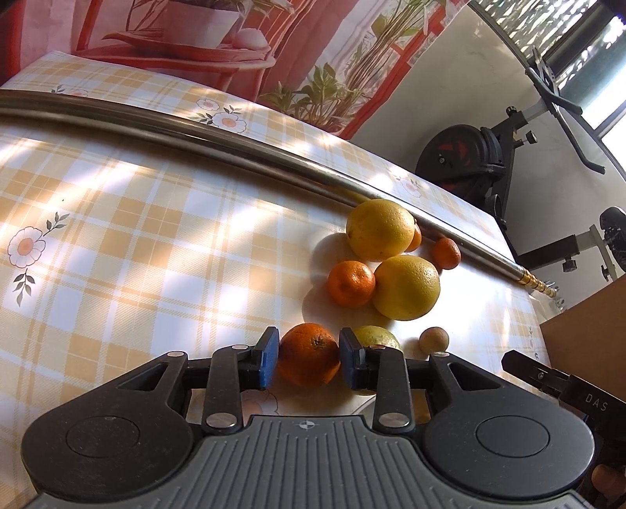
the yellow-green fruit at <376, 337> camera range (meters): 0.173
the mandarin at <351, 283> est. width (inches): 1.4
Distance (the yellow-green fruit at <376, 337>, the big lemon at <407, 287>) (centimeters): 5.3
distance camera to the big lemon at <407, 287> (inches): 8.1
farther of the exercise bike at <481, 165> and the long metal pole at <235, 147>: exercise bike
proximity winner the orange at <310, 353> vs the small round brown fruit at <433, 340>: orange
